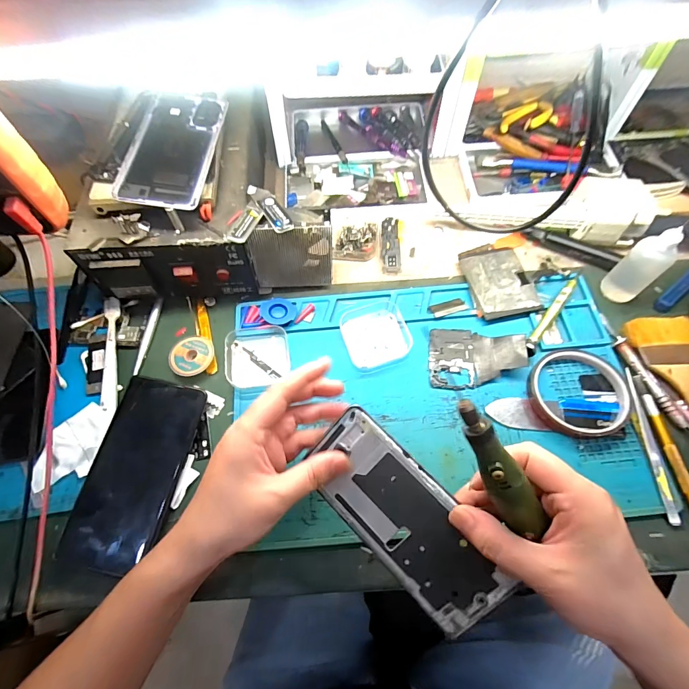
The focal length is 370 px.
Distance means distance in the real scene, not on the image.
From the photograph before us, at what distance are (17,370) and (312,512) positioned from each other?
13.08 inches

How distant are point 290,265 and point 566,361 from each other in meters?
0.292

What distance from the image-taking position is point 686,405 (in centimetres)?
34.6

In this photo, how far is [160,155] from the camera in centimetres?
35.2

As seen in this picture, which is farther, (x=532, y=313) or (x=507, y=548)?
(x=532, y=313)

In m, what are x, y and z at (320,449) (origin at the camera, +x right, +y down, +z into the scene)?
(-0.019, 0.081, 0.276)

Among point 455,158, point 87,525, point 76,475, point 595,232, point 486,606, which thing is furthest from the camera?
point 455,158

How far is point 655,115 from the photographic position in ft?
1.815

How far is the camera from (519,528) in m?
0.221

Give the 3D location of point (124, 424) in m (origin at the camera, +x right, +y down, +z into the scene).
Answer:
(-0.198, 0.073, 0.322)

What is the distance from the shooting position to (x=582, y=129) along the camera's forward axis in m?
0.497

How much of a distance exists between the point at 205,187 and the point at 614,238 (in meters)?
0.428

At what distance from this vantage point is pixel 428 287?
1.370 ft

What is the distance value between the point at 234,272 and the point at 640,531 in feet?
1.398

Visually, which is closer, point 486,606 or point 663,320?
point 486,606

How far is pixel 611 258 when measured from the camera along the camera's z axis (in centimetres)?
41.9

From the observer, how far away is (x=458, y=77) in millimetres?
445

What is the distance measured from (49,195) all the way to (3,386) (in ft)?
0.692

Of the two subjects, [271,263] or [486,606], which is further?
[271,263]

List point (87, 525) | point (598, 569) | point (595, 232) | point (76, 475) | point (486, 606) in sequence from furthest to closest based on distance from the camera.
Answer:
point (595, 232)
point (76, 475)
point (87, 525)
point (486, 606)
point (598, 569)

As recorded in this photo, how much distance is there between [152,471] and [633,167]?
64.2 cm

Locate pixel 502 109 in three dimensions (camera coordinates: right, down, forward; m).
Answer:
(0.205, -0.302, 0.528)

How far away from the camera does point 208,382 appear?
36.9 cm
